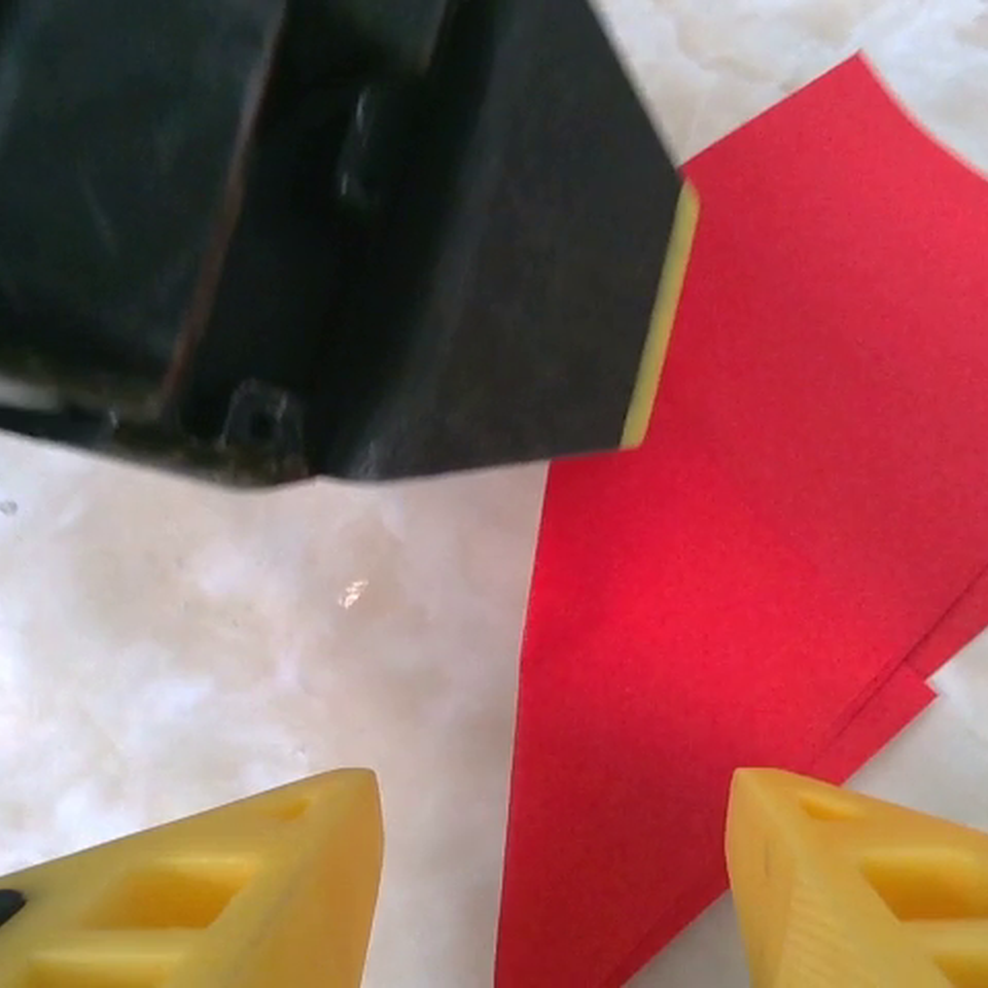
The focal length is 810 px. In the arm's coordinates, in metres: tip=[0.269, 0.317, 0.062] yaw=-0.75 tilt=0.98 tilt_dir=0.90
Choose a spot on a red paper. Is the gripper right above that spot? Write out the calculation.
Red paper: pixel (902, 350)
Where the gripper would land: (587, 857)
Offset right in the image: about 0.070 m
Offset up in the image: about 0.098 m
Image right, in the arm's axes = (cos(yaw), sin(yaw)) = (cos(-0.75), sin(-0.75)) = (0.732, -0.682)
Image up, in the arm's axes = (-sin(yaw), cos(yaw)) = (0.682, 0.732)
Move = offset right * image right + offset up * image up = 0.070 * (0.732, -0.682) + 0.098 * (0.682, 0.732) = (0.118, 0.024) m
Target = tip + move = (0.269, 0.317) + (0.118, 0.024) = (0.387, 0.341) m
Distance to move = sqrt(0.118^2 + 0.024^2) = 0.120 m
Lined up (within 0.02 m)? 0.120 >= 0.02, so no
